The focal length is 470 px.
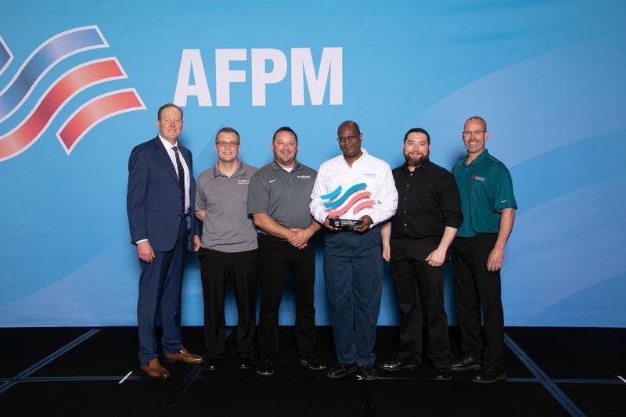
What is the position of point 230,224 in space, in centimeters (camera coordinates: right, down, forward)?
(-60, 11, 341)

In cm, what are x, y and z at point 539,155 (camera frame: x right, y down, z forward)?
(204, -48, 427)

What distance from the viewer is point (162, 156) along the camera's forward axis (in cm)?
341

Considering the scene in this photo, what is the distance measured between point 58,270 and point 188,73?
2226mm

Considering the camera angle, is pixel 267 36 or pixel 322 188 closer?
pixel 322 188

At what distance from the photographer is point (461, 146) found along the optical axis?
4.27 m

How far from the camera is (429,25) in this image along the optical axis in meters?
4.22

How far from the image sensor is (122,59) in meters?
4.34

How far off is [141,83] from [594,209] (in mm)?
4278

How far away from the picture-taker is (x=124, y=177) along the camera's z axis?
14.4 feet

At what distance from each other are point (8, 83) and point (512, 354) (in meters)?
4.98

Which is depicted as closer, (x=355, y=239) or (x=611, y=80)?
(x=355, y=239)

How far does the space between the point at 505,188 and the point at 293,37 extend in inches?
90.7

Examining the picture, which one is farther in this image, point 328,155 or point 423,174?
point 328,155

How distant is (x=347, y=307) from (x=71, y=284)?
2796mm

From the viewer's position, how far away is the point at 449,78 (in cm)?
426

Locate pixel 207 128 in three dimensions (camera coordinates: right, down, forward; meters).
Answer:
(-0.97, -0.73, 4.35)

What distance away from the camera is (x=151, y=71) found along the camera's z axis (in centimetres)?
433

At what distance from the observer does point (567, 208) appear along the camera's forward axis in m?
4.29

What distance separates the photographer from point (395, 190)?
3.26 m

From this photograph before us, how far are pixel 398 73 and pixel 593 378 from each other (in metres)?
2.85
